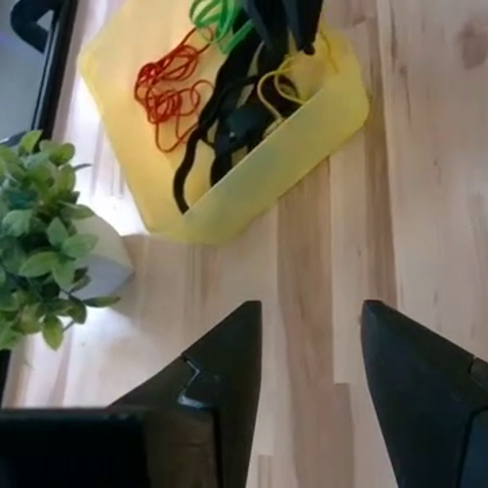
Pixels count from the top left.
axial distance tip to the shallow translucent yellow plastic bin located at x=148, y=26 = 38.7 centimeters
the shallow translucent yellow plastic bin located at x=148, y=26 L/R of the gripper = left
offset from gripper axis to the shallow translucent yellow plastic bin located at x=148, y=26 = left 14.2 centimeters, then up 11.5 centimeters
